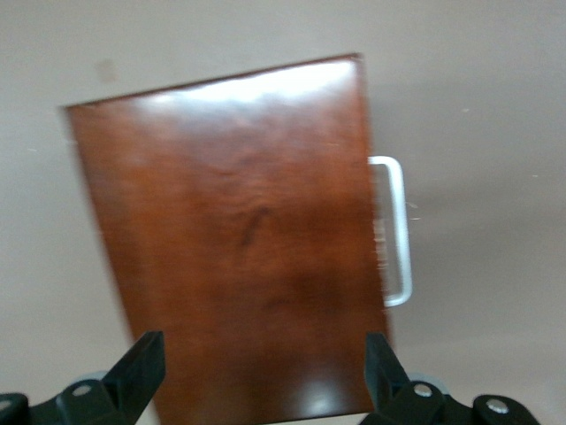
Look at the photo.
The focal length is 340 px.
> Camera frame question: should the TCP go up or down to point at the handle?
It has to go up to point at the handle.
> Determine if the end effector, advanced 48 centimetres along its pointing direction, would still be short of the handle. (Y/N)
N.
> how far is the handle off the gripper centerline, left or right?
About 18.3 centimetres right, I think.
